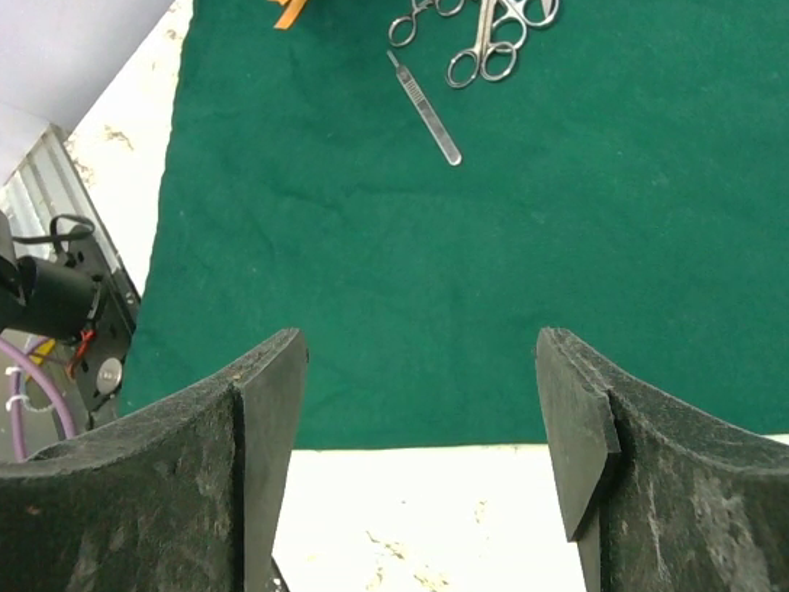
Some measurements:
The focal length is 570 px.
<question>What is the remaining forward travel for the fingers to reach the green cloth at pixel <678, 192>? Reply in plain English.</question>
<answer>Depth-wise, along the approach, the green cloth lies in front of the fingers by 5.4 inches.</answer>
<question>What is the remaining forward travel for the fingers to reach the silver scissor-like instrument at pixel <403, 26>? Reply in plain English.</question>
<answer>Depth-wise, along the approach, the silver scissor-like instrument at pixel <403, 26> lies in front of the fingers by 13.3 inches.</answer>
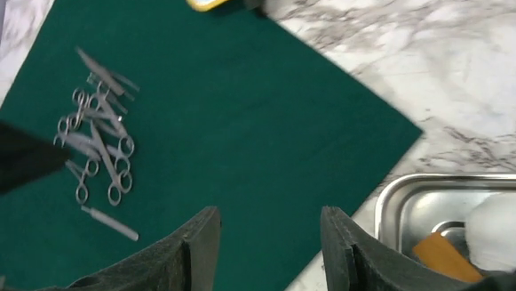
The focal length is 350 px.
<question>What is the remaining forward travel for the fingers to reach the yellow strip? Reply in plain English.</question>
<answer>Depth-wise, along the approach, the yellow strip lies in front of the fingers by 11.7 inches.</answer>
<question>What is the remaining forward travel for the fingers to reach the green cloth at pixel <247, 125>? Reply in plain English.</question>
<answer>Depth-wise, along the approach, the green cloth lies in front of the fingers by 7.3 inches.</answer>
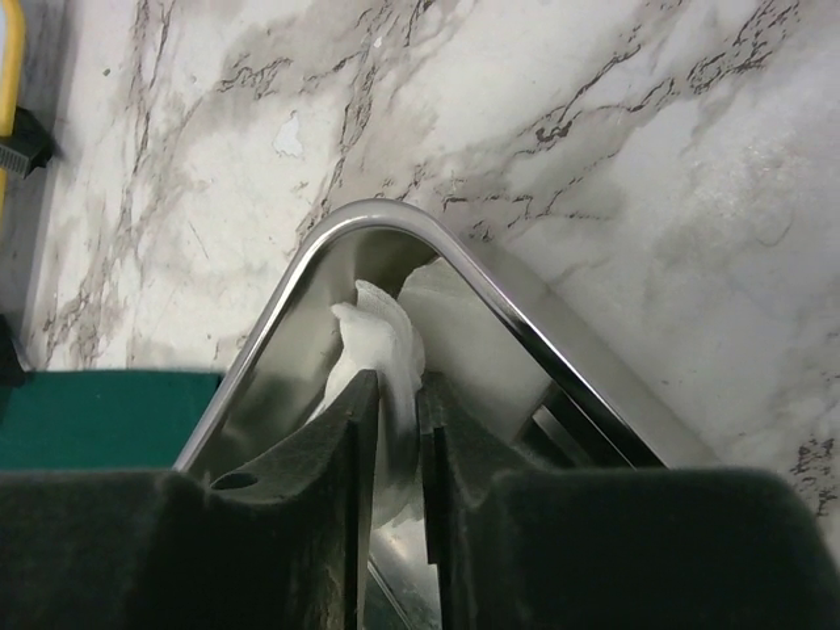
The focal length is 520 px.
<question>What is the remaining forward travel for the fingers to reach the green cloth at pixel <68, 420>? Reply in plain English.</question>
<answer>Depth-wise, along the approach, the green cloth lies in front of the fingers by 2.8 inches.</answer>
